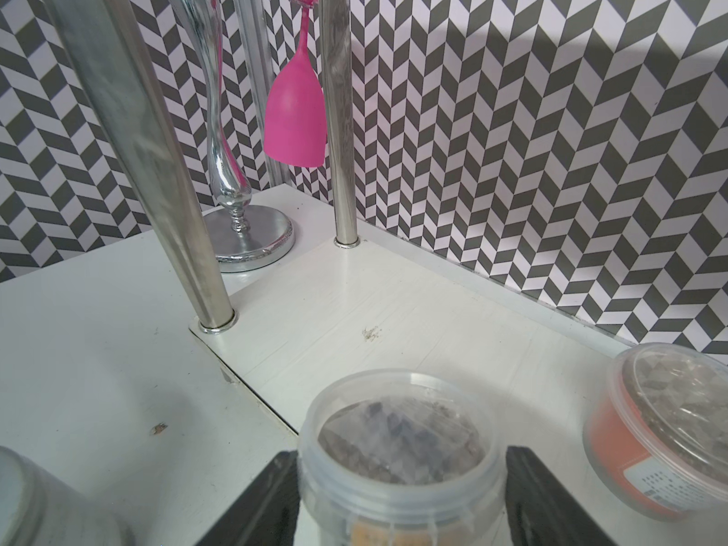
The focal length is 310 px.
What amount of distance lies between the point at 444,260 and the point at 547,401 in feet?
0.851

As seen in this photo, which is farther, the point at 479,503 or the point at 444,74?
the point at 444,74

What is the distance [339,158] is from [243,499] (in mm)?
285

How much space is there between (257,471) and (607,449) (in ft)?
0.778

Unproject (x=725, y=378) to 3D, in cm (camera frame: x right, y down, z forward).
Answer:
(19.7, 5.3, 14.8)

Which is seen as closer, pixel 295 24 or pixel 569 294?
pixel 569 294

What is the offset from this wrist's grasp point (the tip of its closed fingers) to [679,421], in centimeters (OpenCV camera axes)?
(14.5, 1.2, 4.0)

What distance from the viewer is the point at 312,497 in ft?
0.247

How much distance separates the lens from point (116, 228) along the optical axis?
50.0 cm

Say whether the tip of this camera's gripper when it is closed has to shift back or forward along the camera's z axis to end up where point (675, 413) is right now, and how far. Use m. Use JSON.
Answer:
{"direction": "forward", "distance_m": 0.043}

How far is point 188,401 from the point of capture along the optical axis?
0.278 meters

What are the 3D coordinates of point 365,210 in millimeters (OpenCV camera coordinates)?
(7, -103, 551)

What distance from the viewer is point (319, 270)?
0.321m

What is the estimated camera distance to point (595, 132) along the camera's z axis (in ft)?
0.963

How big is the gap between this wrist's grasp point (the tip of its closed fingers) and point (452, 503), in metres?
0.028

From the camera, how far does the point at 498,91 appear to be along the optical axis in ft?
1.112

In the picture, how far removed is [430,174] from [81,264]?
1.583 feet

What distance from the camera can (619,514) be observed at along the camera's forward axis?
15.4 cm

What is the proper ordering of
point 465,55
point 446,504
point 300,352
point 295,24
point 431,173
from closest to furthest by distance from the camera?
1. point 446,504
2. point 300,352
3. point 465,55
4. point 431,173
5. point 295,24

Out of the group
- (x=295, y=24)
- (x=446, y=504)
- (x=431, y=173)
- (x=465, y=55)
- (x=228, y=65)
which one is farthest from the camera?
(x=228, y=65)

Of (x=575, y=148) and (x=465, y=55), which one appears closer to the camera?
(x=575, y=148)

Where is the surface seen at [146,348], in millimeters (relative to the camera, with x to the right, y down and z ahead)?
(-219, 73, 322)

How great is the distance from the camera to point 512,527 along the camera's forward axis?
2.99 inches

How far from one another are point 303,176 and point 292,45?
194 mm

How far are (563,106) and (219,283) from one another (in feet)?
1.195

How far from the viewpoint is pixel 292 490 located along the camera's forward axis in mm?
86

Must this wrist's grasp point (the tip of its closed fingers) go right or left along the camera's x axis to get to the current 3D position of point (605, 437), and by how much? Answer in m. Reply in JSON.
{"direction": "right", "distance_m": 0.132}
